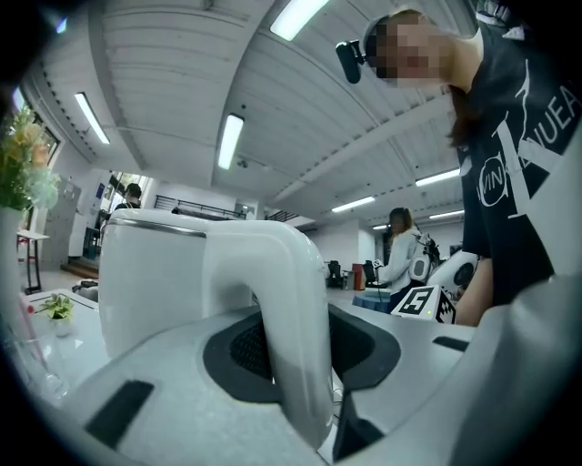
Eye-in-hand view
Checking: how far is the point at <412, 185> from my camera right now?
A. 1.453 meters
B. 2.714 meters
B.
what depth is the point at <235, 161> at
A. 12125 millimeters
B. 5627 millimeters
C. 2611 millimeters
C.
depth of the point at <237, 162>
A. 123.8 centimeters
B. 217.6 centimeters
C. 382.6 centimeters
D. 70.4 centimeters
B.
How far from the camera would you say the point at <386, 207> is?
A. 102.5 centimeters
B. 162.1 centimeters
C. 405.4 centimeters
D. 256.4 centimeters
C.
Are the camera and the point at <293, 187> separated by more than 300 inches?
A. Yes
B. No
B.
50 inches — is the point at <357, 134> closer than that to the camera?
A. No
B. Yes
A.
